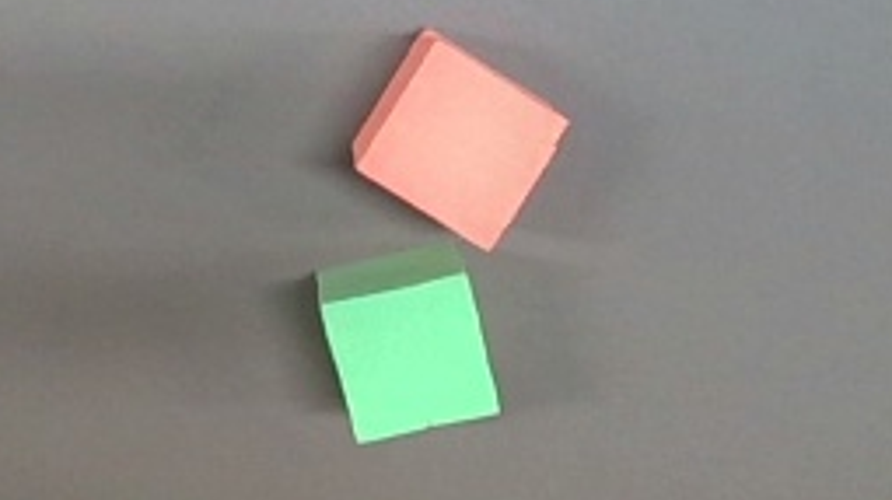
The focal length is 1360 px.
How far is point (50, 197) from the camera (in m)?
0.589
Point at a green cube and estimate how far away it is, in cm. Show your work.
Pixel: (400, 316)
Edges: (336, 360), (482, 325)
Apparent span = sqrt((482 - 336)^2 + (360 - 325)^2) = 150 px
Actual span ≈ 5.9 cm
Depth = focal length * actual span / apparent span = 1360 * 5.9 / 150 = 53.5 cm
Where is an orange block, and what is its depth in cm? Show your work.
Pixel: (463, 141)
Edges: (385, 94), (533, 187)
Apparent span = sqrt((533 - 385)^2 + (187 - 94)^2) = 175 px
Actual span ≈ 6.7 cm
Depth = focal length * actual span / apparent span = 1360 * 6.7 / 175 = 52.1 cm
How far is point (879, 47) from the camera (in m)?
0.554
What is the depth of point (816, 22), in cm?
55.4
